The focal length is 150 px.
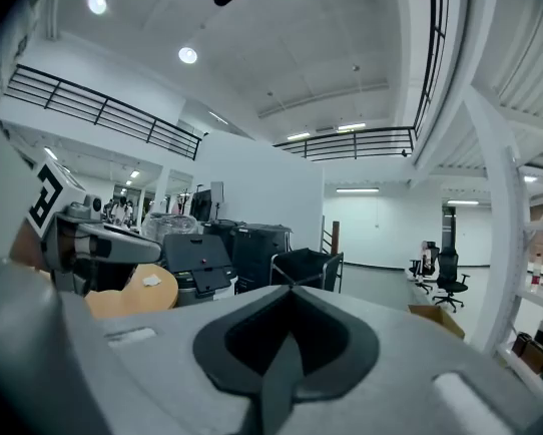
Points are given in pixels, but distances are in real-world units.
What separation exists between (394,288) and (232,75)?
743.8 cm

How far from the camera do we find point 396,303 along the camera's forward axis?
1.68 m

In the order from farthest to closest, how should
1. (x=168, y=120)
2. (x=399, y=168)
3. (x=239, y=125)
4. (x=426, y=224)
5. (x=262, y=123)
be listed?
1. (x=262, y=123)
2. (x=239, y=125)
3. (x=168, y=120)
4. (x=426, y=224)
5. (x=399, y=168)

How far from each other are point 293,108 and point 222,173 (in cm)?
439.5

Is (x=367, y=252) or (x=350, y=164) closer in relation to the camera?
(x=350, y=164)

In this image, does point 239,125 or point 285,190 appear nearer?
point 285,190

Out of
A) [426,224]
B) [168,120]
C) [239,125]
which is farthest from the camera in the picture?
[239,125]

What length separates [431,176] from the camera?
7.484ft

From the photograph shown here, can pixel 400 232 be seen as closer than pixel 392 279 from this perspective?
No

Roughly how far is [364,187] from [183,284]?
430.7 centimetres

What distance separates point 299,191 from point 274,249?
1.04 metres

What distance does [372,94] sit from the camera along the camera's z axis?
3.59 m

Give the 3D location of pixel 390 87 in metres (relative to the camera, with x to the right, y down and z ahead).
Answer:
(3.690, -4.214, 2.984)

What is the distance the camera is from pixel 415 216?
3.06 metres

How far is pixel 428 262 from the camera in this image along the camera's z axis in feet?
7.62

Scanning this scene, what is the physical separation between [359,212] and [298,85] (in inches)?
188.62

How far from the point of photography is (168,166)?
11.939 feet

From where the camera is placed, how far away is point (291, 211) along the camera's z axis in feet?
7.28

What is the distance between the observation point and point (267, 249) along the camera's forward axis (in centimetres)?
151.5

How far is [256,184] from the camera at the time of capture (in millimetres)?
2627

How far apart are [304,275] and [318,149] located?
378.5 centimetres

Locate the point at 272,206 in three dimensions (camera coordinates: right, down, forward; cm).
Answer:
(0.6, -16.6, 239.6)

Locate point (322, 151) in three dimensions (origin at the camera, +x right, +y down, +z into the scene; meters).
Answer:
(1.395, -1.855, 3.868)
